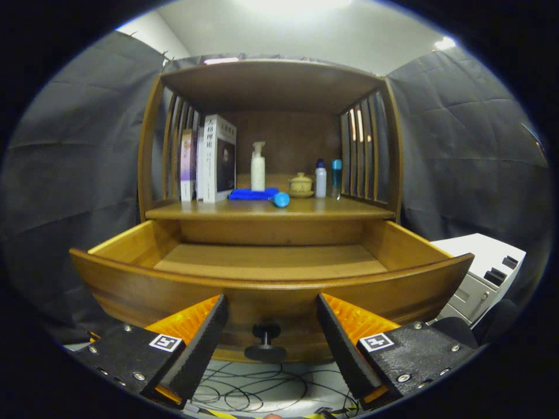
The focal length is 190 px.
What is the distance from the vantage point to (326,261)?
38.0 centimetres

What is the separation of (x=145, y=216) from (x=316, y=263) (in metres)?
0.374

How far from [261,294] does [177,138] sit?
0.512 m

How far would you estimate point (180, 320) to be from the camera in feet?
0.288

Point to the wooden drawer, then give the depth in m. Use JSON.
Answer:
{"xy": [272, 285], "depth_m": 0.134}

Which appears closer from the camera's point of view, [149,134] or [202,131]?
[149,134]

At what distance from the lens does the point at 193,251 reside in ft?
1.328

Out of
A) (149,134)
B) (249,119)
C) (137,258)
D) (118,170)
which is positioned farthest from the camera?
(118,170)

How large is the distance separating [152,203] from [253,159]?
1.094 feet

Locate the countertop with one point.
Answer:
(325, 208)

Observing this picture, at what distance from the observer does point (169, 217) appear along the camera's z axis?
12.92 inches

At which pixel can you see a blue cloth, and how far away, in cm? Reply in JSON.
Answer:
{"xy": [251, 194], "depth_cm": 53.6}

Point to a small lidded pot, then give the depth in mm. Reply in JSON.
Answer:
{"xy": [300, 185], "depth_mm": 561}

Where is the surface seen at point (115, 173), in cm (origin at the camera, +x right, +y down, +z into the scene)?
(-84.0, -23.0, 68.9)

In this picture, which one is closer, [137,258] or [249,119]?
[137,258]

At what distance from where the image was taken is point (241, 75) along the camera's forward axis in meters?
0.351

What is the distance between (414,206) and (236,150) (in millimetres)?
1063

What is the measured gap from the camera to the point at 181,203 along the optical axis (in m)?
0.459

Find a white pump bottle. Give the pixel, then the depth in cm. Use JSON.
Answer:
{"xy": [258, 167], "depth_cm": 56.5}

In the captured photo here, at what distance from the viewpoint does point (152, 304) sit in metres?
0.132

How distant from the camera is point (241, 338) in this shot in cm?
14.0

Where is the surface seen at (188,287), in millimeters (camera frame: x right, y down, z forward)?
(-73, 73, 130)
